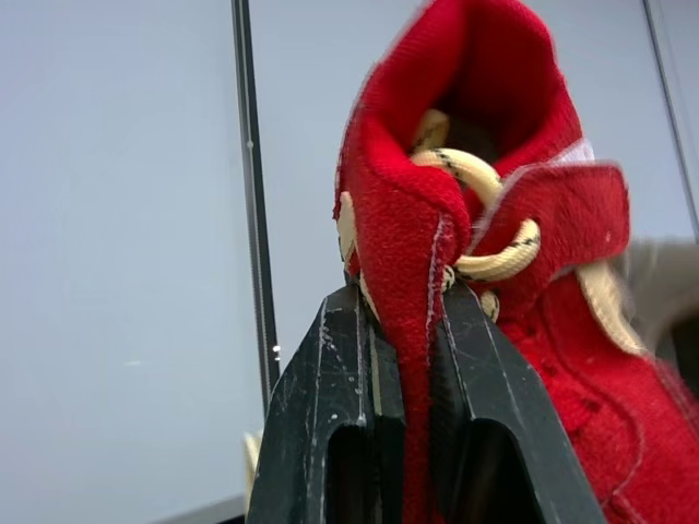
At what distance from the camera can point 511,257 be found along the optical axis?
8.3 centimetres

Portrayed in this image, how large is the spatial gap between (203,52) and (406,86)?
2.699 feet

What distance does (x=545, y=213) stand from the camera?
0.09 m

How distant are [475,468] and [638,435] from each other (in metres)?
0.05

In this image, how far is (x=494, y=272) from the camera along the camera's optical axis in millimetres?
83

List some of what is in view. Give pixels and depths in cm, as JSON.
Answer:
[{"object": "red fabric", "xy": [482, 218], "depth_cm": 8.5}]

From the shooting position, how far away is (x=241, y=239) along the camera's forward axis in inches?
29.11

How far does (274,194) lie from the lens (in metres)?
0.79

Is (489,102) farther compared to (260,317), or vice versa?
(260,317)

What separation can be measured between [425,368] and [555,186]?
1.96 inches

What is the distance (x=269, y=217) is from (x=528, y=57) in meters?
0.71

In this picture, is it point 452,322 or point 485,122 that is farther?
point 485,122

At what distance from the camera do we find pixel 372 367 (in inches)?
2.58

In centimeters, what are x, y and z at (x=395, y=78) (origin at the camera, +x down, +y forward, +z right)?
(-3.6, 8.3, 0.9)

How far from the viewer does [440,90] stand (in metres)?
0.09

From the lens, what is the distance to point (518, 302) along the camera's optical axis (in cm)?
9.1

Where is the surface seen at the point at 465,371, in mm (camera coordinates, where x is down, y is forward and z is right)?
(16, 62, 17)

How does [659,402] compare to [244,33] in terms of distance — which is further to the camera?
[244,33]
